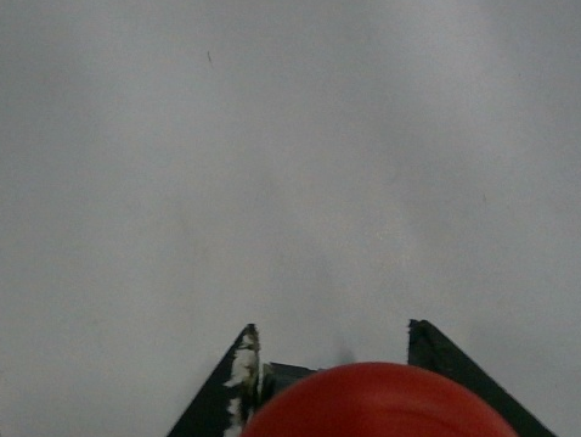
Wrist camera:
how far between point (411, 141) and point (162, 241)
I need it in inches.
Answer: Around 2.8in
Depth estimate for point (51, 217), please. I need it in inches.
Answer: Around 5.0in
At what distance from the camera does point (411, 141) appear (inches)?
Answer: Around 5.3in
